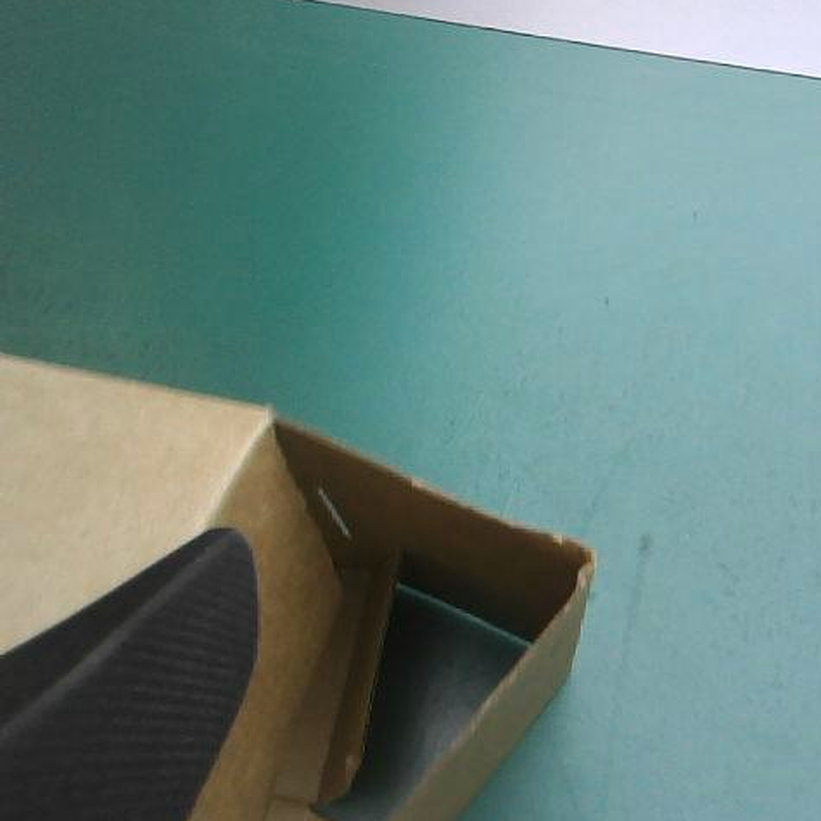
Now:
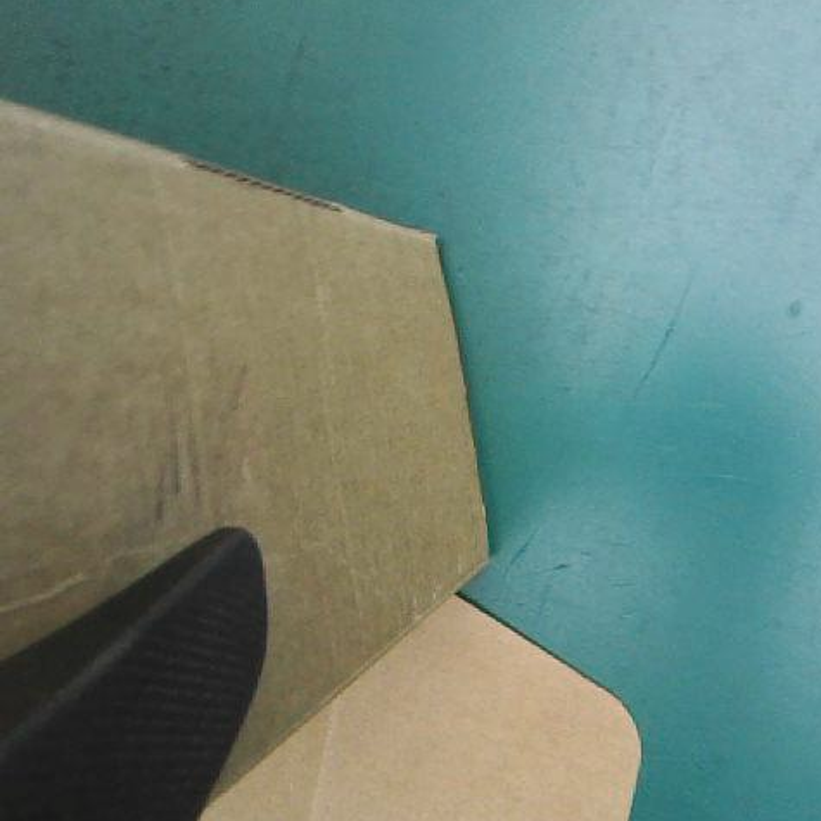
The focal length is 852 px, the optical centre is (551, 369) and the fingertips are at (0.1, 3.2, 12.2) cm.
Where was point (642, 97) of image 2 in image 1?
[494, 477]
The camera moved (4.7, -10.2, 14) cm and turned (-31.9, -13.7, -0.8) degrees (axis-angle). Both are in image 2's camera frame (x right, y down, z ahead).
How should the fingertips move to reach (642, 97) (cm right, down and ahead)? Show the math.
Same point in image 1: (494, 477)
Lens distortion: small
With the camera's turn undone = (494, 477) rotated by (31.9, 13.7, 0.8) degrees = (711, -26)
Disparity in y = -26 - 97 = -123 px
Pixels from centre = -26 - 369 = -395 px
Depth = (focal length * move down - pixels from centre * move ahead) / disparity = (852 * (-10.2) - (-395) * 14) / (-123) = (-8690.4 - (-5530)) / (-123) = -3160.4 / (-123) = 25.7 cm
Right of the camera = (x - centre x) * depth / focal length = (642 - 551) * 25.7 / 852 = 2.7 cm
Down from the camera = (y - centre y) * depth / focal length = (97 - 369) * 25.7 / 852 = -8.2 cm
Offset = (right, down, depth) - fingertips = (2.7, -8.2, 25.7) - (0.1, 3.2, 12.2) = (2.6, -11.4, 13.5) cm
If I closed now, would that point be between the fingertips? no
